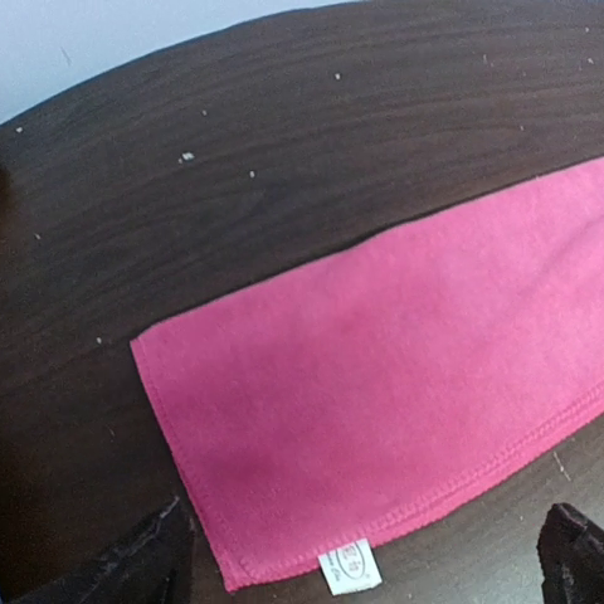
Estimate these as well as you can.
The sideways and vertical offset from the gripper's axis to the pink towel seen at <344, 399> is 0.01 m to the left and 0.04 m down.
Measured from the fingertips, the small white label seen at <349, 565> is 0.11 m away.
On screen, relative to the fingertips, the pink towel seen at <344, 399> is higher.
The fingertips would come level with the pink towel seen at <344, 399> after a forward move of 0.11 m.
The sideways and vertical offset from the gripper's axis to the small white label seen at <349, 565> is 0.01 m to the left and 0.10 m down.
